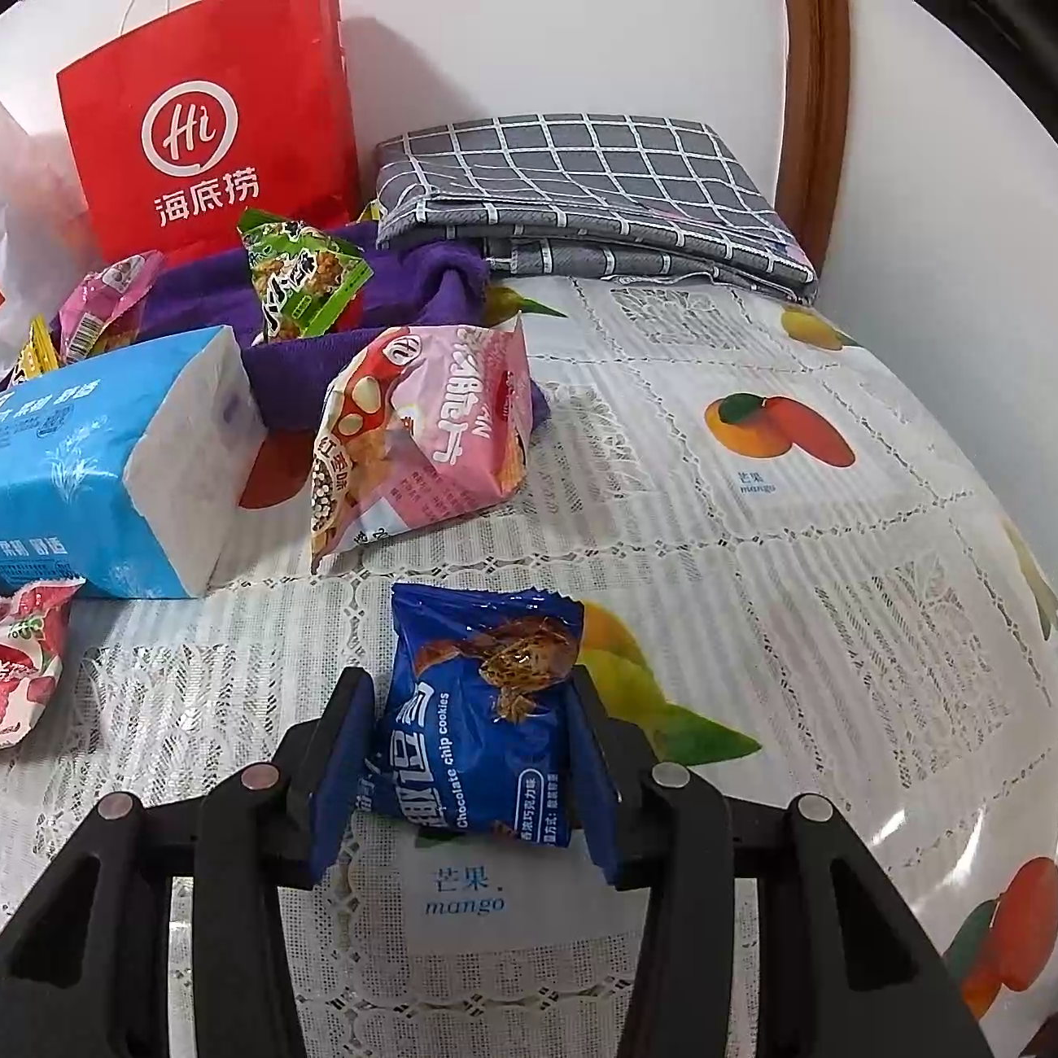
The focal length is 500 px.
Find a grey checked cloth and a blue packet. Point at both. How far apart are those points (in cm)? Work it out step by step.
Grey checked cloth: pixel (592, 196), depth ≈ 28.4 cm
Blue packet: pixel (469, 736), depth ≈ 10.0 cm
Offset in the image plane ≈ 30.8 cm
Depth offset = 28.4 - 10.0 = 18.4 cm
Distance = √(offset in the image plane² + depth offset²) = √(30.8² + 18.4²) = 35.9 cm
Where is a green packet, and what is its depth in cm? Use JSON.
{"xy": [307, 273], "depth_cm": 17.8}
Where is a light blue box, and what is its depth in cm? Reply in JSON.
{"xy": [108, 472], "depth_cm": 10.8}
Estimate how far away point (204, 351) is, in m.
0.14
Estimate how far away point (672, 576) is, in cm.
14.3
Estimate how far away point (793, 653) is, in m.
0.12
